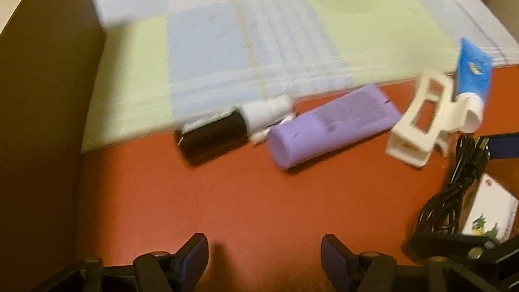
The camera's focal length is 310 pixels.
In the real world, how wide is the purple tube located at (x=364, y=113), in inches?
Something like 1.2 inches.
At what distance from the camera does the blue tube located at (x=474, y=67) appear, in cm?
The depth is 25.9 centimeters.
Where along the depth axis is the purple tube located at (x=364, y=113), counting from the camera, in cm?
Roughly 21.8 centimeters from the viewpoint.
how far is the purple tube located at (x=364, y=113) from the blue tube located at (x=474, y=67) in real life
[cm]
The distance is about 16.1 centimeters.
